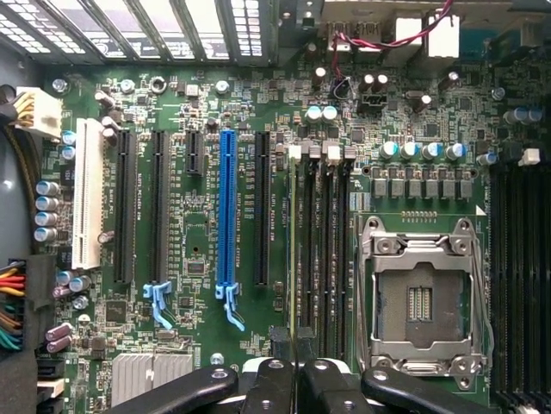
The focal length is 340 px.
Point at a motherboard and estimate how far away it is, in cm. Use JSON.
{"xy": [230, 207], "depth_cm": 20.1}
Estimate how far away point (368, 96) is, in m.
0.198
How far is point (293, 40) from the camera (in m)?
0.203
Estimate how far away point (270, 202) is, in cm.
20.5
